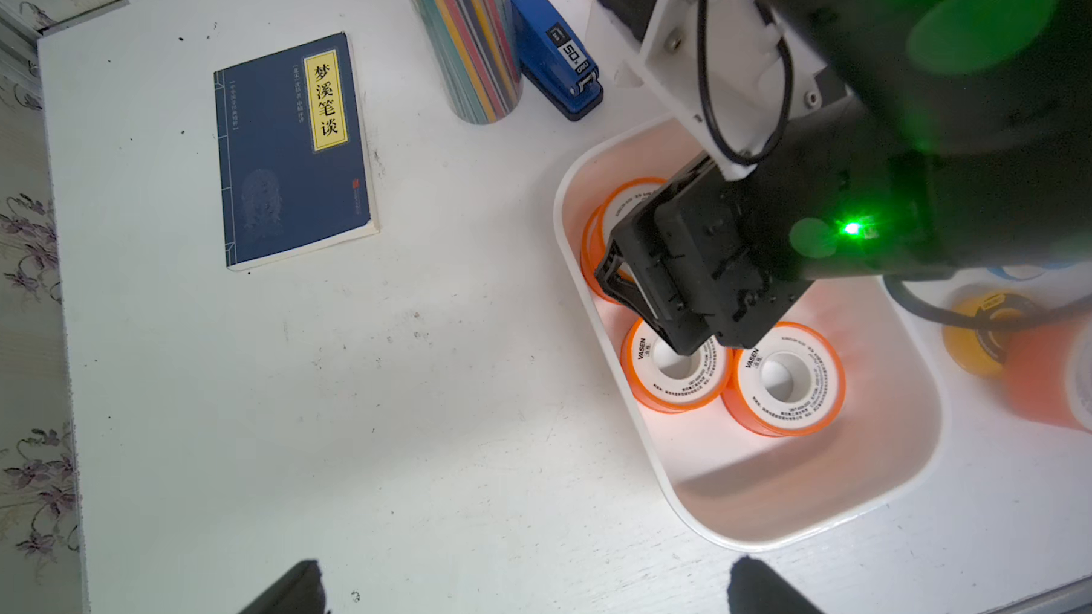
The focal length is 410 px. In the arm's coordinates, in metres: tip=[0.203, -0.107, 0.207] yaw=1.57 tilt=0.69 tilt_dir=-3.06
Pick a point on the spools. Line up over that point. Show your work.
Spools: pixel (782, 376)
Going straight down, the gripper lands at: (558, 490)
Offset right in the picture ≈ 0.159 m
Offset up in the picture ≈ 0.073 m
Picture right, in the arm's axes = (cos(yaw), sin(yaw)) = (cos(1.57), sin(1.57)) = (0.001, 1.000)
Picture up, in the arm's axes = (-sin(yaw), cos(yaw)) = (-1.000, 0.001)
Move = offset right * picture right + offset up * picture up = 0.159 * (0.001, 1.000) + 0.073 * (-1.000, 0.001) = (-0.073, 0.159) m
Goal = tip + move = (0.203, -0.107) + (-0.073, 0.159) = (0.130, 0.052) m
Distance to move = sqrt((-0.073)^2 + 0.159^2) = 0.175 m
Lined up to begin with (within 0.02 m)? 0.175 >= 0.02, so no
